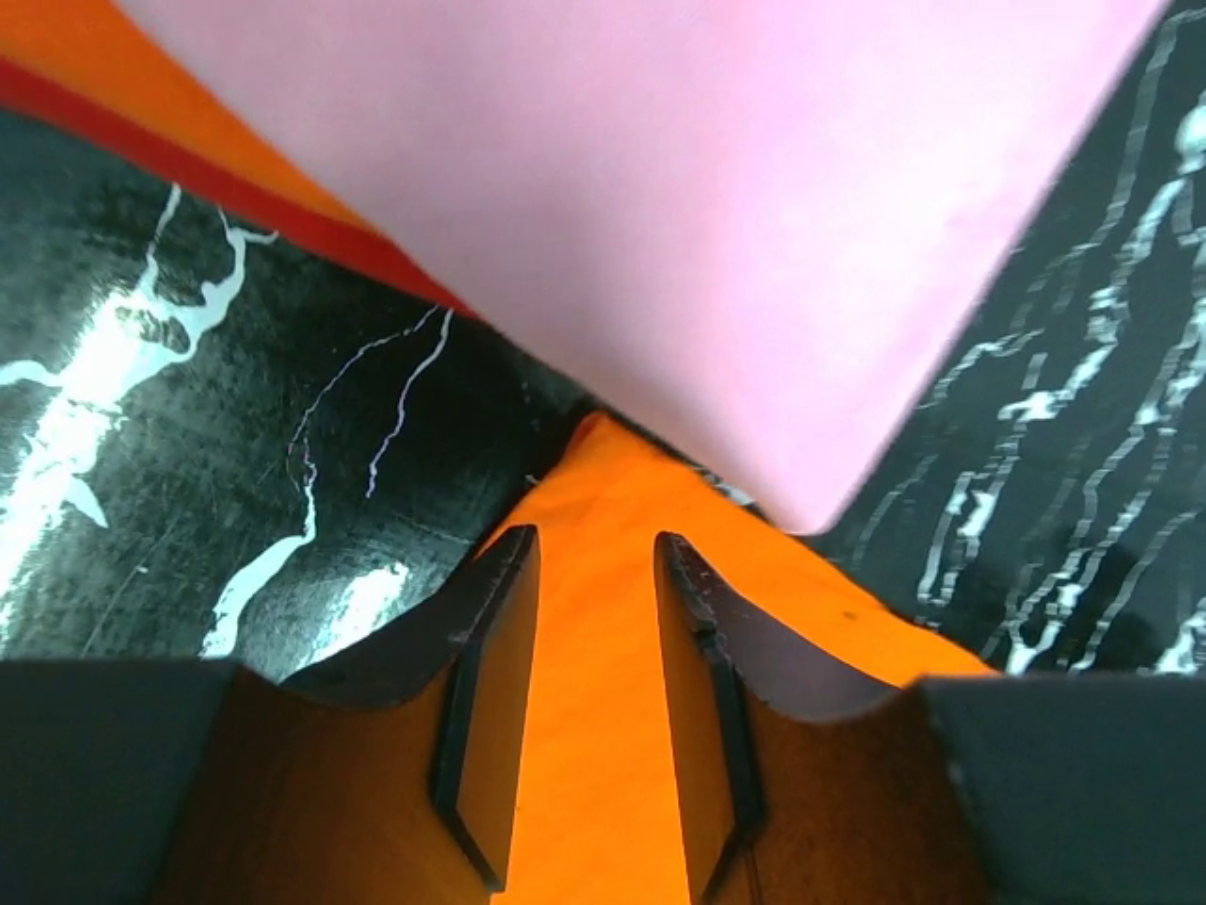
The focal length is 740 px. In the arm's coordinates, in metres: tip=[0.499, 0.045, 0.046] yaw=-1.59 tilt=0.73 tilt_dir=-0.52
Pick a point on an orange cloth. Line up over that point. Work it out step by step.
Orange cloth: pixel (596, 811)
Where the gripper would land: (551, 515)
Gap right in the picture ≈ 0.014 m
Gap up in the picture ≈ -0.090 m
Picture right, in the arm's axes = (cos(yaw), sin(yaw)) = (cos(-1.59), sin(-1.59)) = (-0.019, -1.000)
Picture up, in the arm's axes = (-sin(yaw), cos(yaw)) = (1.000, -0.019)
Move = gap right * picture right + gap up * picture up = 0.014 * (-0.019, -1.000) + (-0.090) * (1.000, -0.019) = (-0.090, -0.012) m
Target = tip + move = (0.499, 0.045) + (-0.090, -0.012) = (0.409, 0.033) m
Length of the move = sqrt((-0.090)^2 + (-0.012)^2) = 0.091 m
Already lined up (within 0.02 m)? 0.091 >= 0.02, so no
